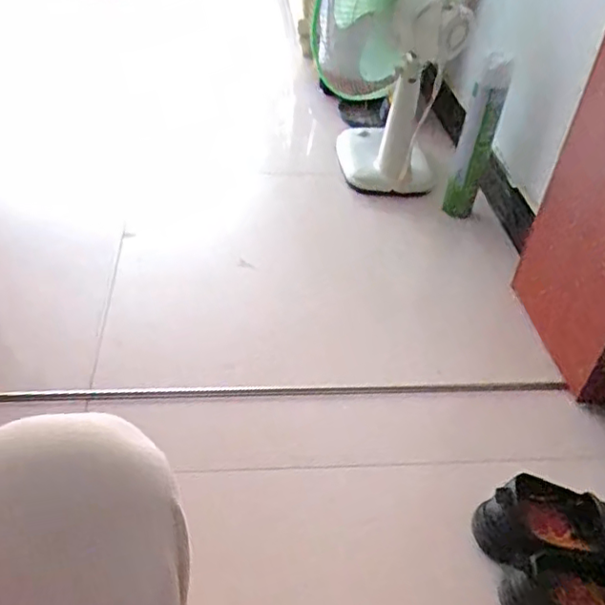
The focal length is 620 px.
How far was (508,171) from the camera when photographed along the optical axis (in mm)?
1292

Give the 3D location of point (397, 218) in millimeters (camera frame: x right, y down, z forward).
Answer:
(217, -193, 1421)

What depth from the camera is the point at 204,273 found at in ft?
4.850

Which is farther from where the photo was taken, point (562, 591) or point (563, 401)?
point (563, 401)

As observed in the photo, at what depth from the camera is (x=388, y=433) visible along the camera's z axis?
89.2cm

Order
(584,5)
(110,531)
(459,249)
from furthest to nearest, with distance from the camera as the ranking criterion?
1. (459,249)
2. (584,5)
3. (110,531)

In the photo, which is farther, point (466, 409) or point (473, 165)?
point (473, 165)

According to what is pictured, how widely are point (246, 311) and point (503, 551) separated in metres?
0.987

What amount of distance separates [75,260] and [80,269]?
0.077 ft

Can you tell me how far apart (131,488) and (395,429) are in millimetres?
594

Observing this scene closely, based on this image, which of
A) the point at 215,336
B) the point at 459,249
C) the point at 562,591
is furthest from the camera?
the point at 215,336

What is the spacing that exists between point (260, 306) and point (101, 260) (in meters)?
0.425

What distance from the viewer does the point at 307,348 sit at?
1.630 m

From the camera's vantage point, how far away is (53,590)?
1.118ft

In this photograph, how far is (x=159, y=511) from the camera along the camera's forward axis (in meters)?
0.359

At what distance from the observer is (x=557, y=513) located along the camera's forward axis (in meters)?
0.749

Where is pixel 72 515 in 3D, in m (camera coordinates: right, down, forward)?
(-0.130, 0.120, 0.351)

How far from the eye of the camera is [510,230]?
1386 millimetres

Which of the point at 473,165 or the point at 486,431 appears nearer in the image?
the point at 486,431

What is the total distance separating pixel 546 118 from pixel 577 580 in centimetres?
85.2

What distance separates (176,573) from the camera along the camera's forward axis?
1.167 ft

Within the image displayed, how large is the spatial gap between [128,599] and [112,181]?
33.83 inches

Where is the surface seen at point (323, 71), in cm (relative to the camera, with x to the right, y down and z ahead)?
(5.9, -64.0, 172.4)
